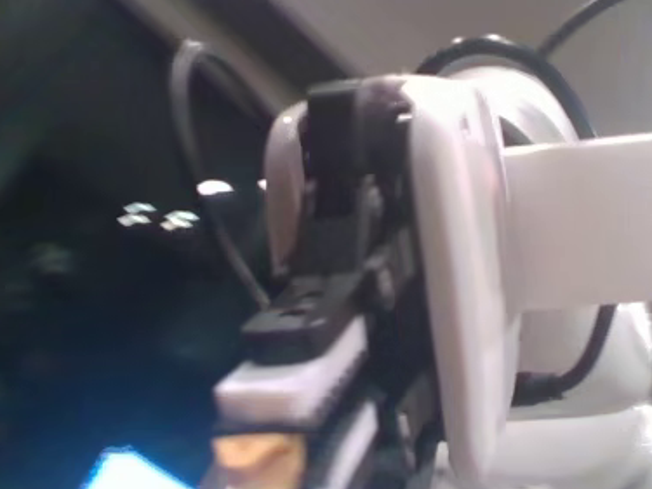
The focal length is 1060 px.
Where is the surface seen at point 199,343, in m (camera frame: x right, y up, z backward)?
(-0.347, -0.272, -2.932)

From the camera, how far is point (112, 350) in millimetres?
2843

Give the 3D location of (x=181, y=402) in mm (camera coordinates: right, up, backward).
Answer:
(-390, -429, -2905)

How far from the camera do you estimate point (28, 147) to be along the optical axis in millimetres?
2721

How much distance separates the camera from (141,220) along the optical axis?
286.2 cm

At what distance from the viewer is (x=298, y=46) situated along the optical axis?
218.8 centimetres

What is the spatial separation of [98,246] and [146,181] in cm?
21.0

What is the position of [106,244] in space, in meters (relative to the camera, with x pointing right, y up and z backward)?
(-0.572, -0.001, -2.831)

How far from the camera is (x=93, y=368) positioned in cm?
282.2

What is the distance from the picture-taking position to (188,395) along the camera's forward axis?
9.558 feet

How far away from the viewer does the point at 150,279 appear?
9.451 ft

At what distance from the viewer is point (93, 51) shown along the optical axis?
270.4 centimetres

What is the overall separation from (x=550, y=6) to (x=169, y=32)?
78.7 cm

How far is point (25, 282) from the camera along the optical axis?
9.063ft

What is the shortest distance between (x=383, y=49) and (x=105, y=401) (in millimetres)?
1217
